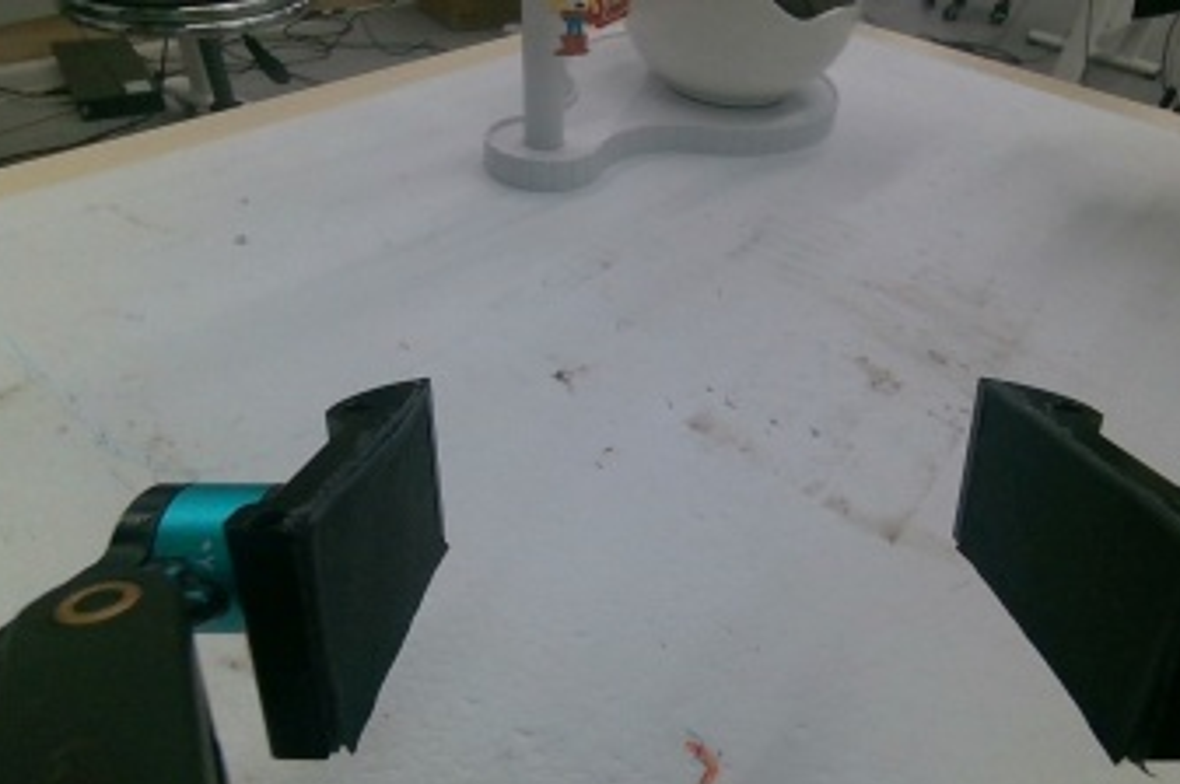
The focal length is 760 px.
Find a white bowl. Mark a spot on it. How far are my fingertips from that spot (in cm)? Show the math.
Where the fingertips would meet: at (698, 470), depth ≈ 11.4 cm
White bowl: at (730, 50), depth ≈ 39.1 cm
Forward = object depth - fingertip depth = 39.1 - 11.4 = 27.7 cm
Right of the fingertips ≈ 4.0 cm
Down from the fingertips ≈ -19.8 cm
Distance = sqrt(forward^2 + right^2 + down^2) = sqrt(27.7^2 + 4.0^2 + (-19.8)^2) = 34.3 cm
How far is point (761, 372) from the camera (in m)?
0.28
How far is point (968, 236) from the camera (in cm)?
37.5
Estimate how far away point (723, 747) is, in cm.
17.5
